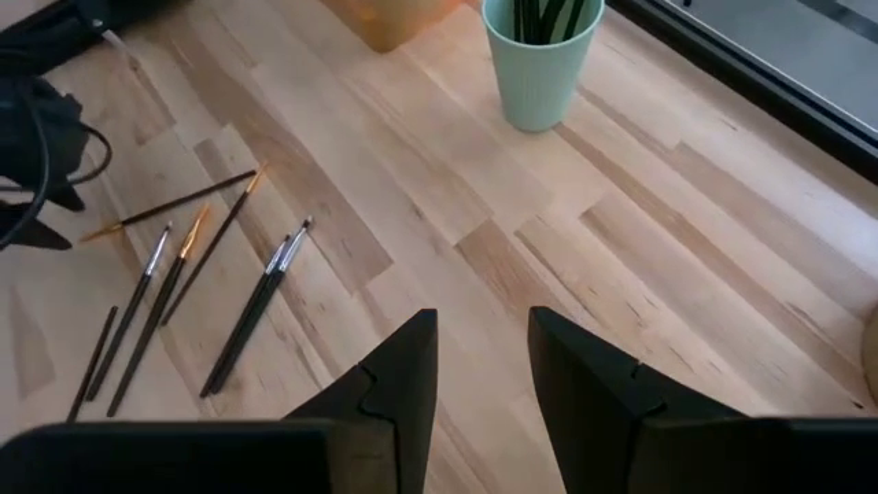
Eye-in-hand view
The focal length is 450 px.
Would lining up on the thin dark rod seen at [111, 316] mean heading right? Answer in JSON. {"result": false}
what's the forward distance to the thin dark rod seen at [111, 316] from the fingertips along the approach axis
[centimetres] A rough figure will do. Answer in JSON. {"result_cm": 23}
